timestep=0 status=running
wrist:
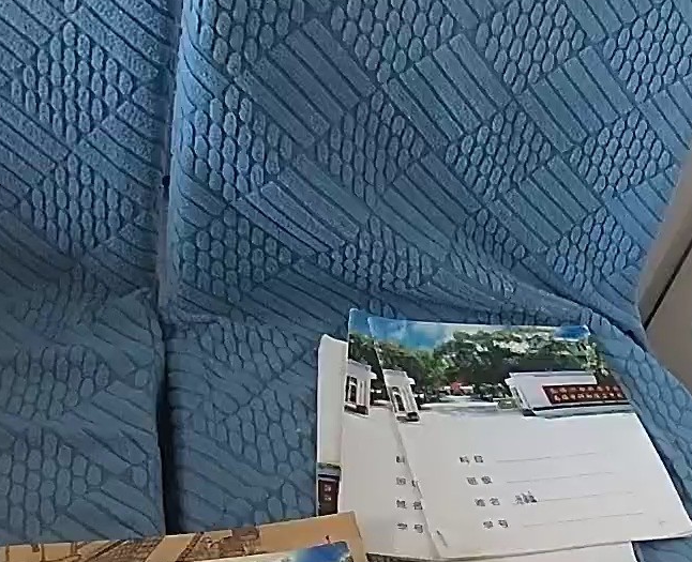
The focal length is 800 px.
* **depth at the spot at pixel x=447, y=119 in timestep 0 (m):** 0.491
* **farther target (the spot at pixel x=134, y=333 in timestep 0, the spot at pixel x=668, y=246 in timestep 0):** spot at pixel x=668, y=246 in timestep 0
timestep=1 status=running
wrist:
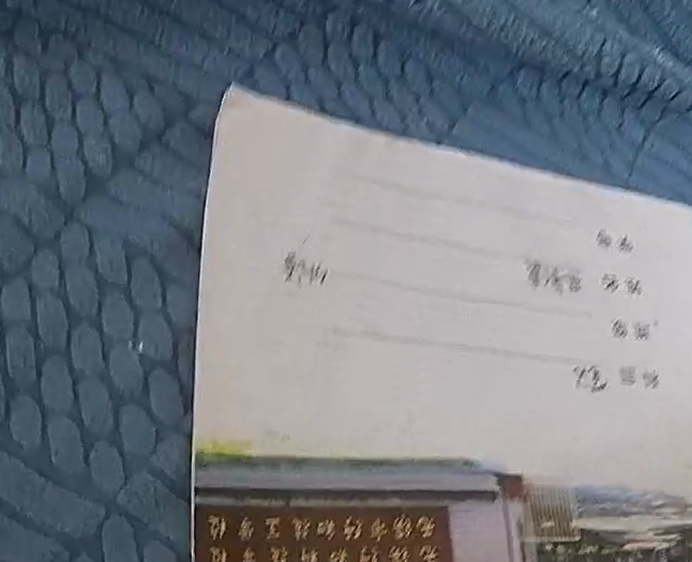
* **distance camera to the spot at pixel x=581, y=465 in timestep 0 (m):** 0.466
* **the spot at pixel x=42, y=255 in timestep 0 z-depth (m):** 0.507
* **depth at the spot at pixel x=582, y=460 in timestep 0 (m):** 0.469
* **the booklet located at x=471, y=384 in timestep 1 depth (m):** 0.205
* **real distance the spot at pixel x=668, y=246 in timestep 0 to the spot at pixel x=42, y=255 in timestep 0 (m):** 0.509
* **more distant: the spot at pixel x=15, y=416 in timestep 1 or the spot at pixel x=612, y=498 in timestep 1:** spot at pixel x=612, y=498 in timestep 1
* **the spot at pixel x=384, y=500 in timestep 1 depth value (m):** 0.184
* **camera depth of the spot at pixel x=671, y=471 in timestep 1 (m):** 0.213
